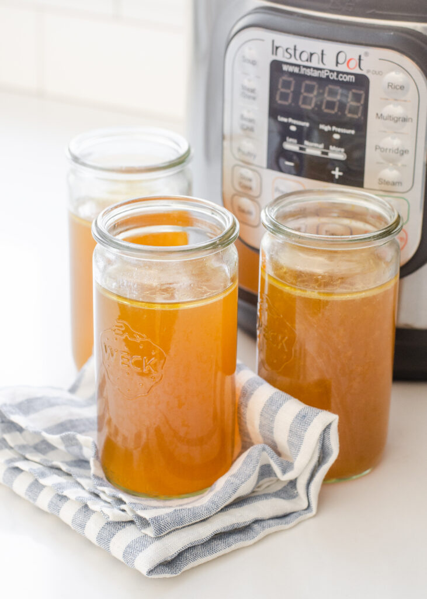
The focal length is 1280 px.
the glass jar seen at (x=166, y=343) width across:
8.6 cm
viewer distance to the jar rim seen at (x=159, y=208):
81.6 cm
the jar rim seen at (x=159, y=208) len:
8.9 cm
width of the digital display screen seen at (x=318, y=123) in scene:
6.8 cm
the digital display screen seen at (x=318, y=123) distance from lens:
84.1 cm
